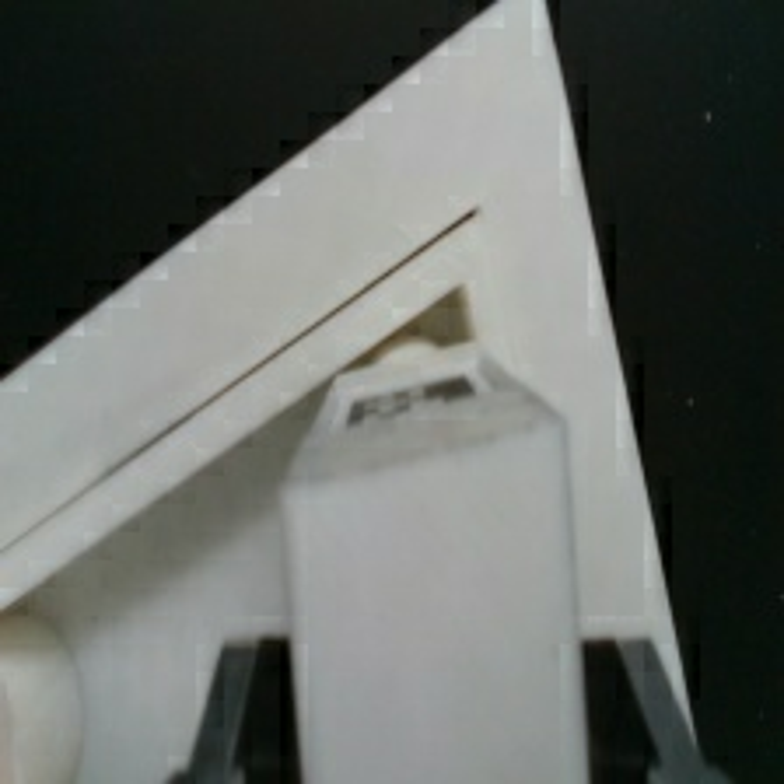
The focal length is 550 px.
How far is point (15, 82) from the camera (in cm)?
14.9
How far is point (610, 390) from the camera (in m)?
0.119
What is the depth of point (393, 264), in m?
0.120
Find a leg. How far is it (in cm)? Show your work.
Pixel: (421, 579)
Endpoints: (292, 576), (568, 561)
Size in pixels = √((568 - 292)² + (576 - 561)²) = 276 px
Physical size ≈ 3.0 cm
Depth = focal length × physical size / size in pixels = 550 × 3.0 / 276 = 6.0 cm
